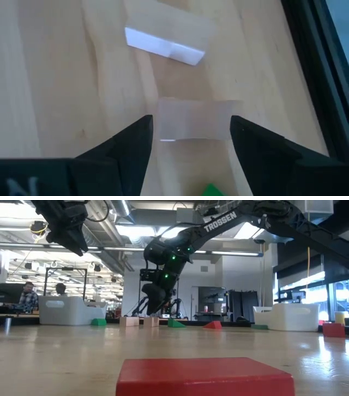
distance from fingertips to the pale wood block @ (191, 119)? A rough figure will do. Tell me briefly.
0.04 m.
